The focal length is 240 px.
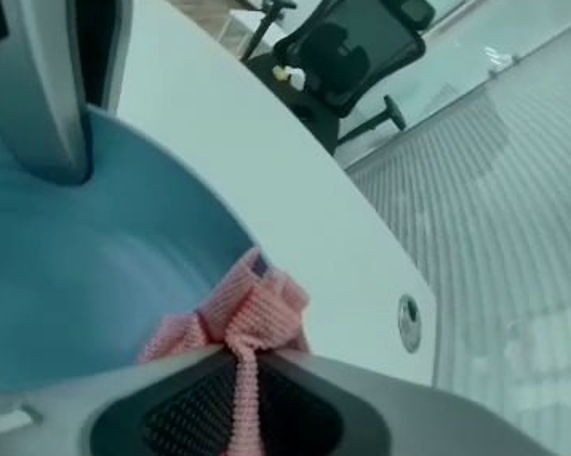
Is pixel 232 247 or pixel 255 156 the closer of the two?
pixel 232 247

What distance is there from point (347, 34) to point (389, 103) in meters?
0.439

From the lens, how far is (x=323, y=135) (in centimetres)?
98.8

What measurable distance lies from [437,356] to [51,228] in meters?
0.436

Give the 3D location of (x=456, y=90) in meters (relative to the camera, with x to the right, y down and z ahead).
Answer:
(0.666, -0.509, 0.760)

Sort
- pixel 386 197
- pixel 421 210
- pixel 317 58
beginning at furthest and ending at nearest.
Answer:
pixel 317 58, pixel 386 197, pixel 421 210

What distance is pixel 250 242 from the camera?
0.114 m

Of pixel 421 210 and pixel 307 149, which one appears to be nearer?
pixel 307 149

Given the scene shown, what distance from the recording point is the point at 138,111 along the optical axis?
126 mm

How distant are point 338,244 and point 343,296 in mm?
46

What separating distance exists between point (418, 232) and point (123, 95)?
579mm

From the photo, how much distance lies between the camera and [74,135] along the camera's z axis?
0.059 meters

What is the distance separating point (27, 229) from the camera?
0.210 ft

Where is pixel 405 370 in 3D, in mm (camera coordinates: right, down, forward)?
(131, 151, 229)

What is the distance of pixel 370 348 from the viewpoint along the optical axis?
7.81 inches

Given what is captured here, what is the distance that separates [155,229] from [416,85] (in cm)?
149.7

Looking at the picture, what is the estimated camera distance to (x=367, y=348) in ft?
0.642

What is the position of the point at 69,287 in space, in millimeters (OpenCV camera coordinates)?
(-86, 25, 73)

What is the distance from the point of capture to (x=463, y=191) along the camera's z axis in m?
0.494

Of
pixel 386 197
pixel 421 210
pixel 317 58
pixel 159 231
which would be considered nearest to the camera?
pixel 159 231

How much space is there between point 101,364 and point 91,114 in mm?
99

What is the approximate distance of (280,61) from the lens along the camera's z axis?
1.016 meters
